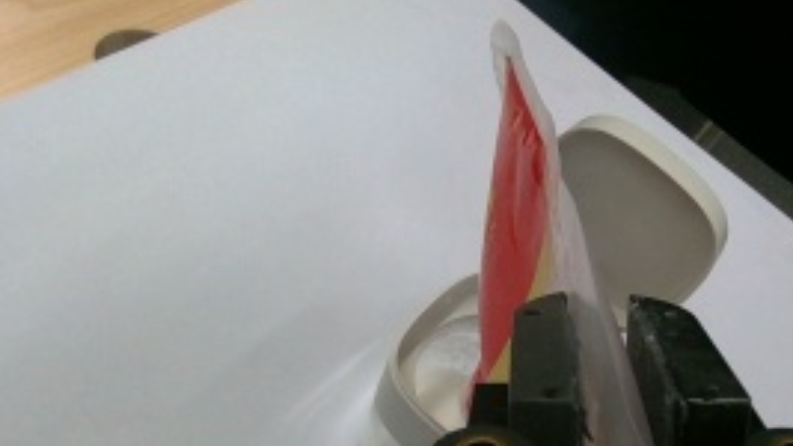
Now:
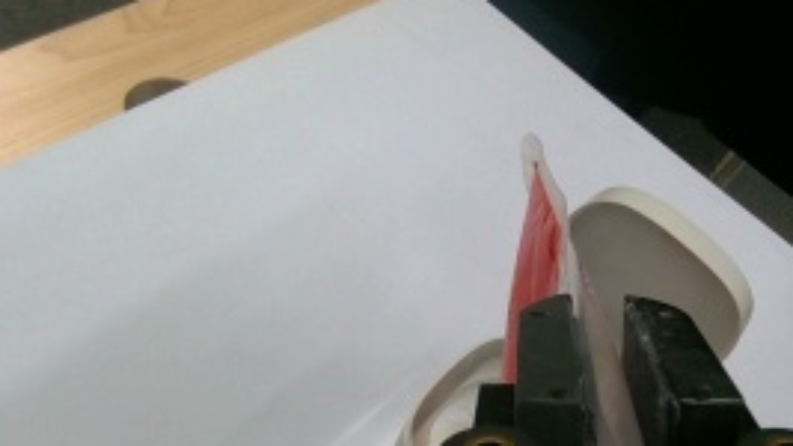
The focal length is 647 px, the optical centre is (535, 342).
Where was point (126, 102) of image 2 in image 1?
[96, 52]
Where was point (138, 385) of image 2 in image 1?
[120, 331]
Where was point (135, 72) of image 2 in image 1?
[105, 22]
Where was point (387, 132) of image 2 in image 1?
[365, 85]
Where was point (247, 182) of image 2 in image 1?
[225, 133]
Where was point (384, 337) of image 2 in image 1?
[367, 286]
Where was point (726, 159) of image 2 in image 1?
[706, 125]
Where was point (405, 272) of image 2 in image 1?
[386, 223]
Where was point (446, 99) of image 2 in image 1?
[424, 53]
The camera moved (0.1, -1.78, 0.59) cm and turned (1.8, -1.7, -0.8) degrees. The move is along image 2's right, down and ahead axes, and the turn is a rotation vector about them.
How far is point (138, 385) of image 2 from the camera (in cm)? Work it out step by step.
Same point in image 1: (120, 331)
Lens distortion: small
Corrected for the turn = (120, 331) rotated by (-1.8, 1.7, 0.8) degrees = (147, 346)
Shift in y = 346 - 385 = -39 px
Pixels from centre = 346 - 342 = 4 px
Depth = (focal length * move down - pixels from centre * move ahead) / shift = (647 * (-1.78) - 4 * 0.59) / (-39) = (-1151.66 - 2.36) / (-39) = -1154.02 / (-39) = 29.6 cm
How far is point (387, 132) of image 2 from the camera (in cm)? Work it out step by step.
Same point in image 1: (365, 85)
Lens distortion: small
Corrected for the turn = (365, 85) rotated by (-1.8, 1.7, 0.8) degrees = (391, 108)
Shift in y = 108 - 132 = -24 px
Pixels from centre = 108 - 342 = -234 px
Depth = (focal length * move down - pixels from centre * move ahead) / shift = (647 * (-1.78) - (-234) * 0.59) / (-24) = (-1151.66 - (-138.06)) / (-24) = -1013.6 / (-24) = 42.2 cm
